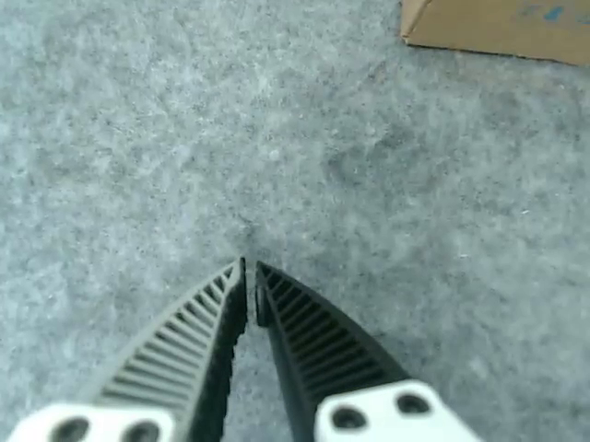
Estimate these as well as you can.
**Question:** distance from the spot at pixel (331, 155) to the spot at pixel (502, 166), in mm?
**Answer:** 74 mm.

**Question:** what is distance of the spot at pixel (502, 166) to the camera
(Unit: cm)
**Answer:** 18.0 cm.

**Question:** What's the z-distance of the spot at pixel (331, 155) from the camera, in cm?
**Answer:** 17.7 cm.

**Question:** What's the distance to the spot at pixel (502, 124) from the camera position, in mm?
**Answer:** 184 mm.

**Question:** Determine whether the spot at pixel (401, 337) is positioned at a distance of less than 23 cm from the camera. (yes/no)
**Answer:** Yes.

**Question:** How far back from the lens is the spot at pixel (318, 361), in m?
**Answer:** 0.089 m.

